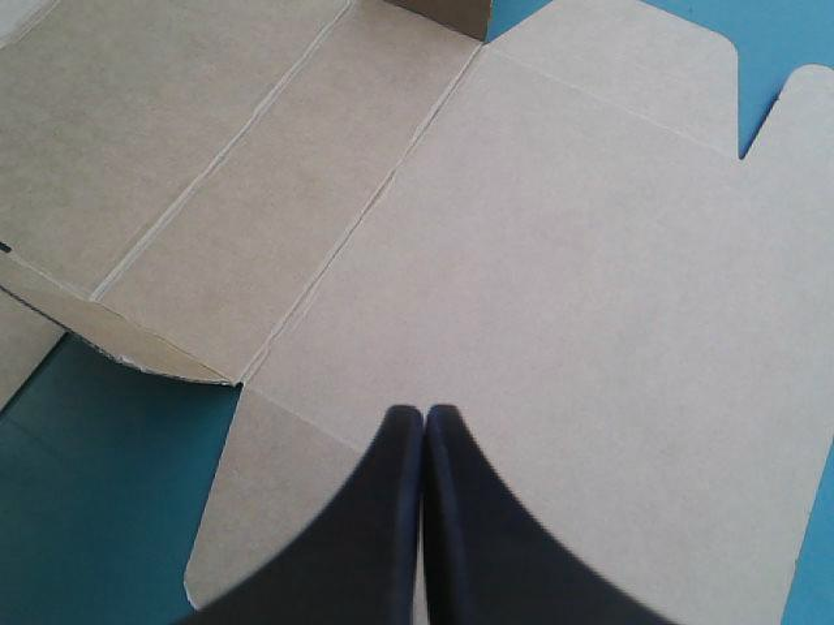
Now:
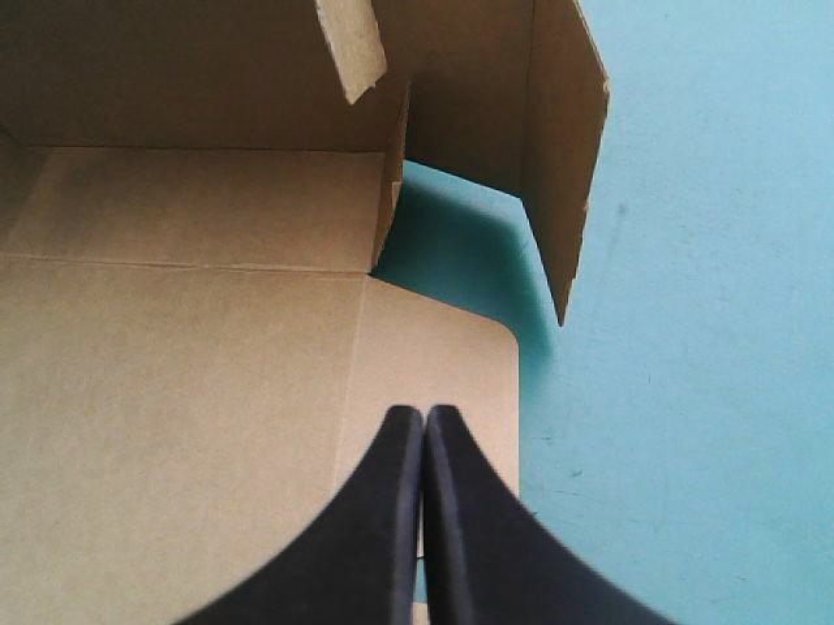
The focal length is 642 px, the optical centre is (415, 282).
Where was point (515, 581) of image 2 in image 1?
on the gripper
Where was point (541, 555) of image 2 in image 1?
on the gripper
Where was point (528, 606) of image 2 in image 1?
on the gripper
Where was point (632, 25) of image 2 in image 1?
out of view
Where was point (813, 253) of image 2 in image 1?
out of view
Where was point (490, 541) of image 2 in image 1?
on the gripper
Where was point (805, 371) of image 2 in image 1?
out of view
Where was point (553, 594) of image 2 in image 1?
on the gripper
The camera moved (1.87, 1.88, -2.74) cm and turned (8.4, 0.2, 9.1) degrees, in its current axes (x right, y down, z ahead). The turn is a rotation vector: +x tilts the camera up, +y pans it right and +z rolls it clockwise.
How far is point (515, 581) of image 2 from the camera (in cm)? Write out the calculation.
Match in image 1: it moves with the camera, so can't triangulate
Estimated depth ≈ 6.7 cm
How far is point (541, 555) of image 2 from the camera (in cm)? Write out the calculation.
Match in image 1: it moves with the camera, so can't triangulate
Estimated depth ≈ 7.3 cm
